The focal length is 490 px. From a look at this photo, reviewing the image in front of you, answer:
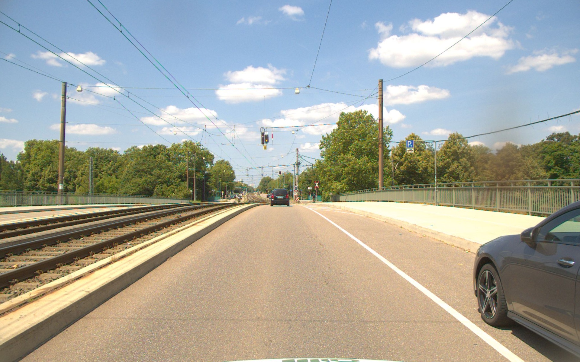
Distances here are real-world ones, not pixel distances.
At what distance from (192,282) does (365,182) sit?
2705 inches

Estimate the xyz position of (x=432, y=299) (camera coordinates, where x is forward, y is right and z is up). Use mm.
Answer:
(6464, 1824, -1535)

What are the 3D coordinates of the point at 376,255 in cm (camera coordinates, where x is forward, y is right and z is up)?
(1020, 172, -155)

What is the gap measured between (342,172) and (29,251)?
2689 inches

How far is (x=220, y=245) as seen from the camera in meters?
11.9

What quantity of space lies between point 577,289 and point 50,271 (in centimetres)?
700

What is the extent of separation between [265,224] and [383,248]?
744 cm

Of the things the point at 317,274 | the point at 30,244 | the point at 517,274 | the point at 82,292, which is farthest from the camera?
the point at 30,244

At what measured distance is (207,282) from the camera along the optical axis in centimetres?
741

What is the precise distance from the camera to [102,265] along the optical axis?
768cm

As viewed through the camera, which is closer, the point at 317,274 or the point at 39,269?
the point at 39,269

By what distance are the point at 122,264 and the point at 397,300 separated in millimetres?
4253

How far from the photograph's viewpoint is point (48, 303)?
5.22 m

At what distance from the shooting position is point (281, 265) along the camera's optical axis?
8.90m

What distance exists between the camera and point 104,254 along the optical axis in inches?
371

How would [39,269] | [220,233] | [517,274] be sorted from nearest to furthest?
[517,274] → [39,269] → [220,233]

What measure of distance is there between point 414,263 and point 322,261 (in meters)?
1.77

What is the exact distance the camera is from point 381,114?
155ft

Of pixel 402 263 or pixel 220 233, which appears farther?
pixel 220 233

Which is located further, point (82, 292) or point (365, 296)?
point (365, 296)

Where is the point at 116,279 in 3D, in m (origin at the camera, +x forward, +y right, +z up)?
(6.65, -2.43, -1.32)

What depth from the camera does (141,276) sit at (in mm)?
7695

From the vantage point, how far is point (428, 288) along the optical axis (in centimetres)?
704
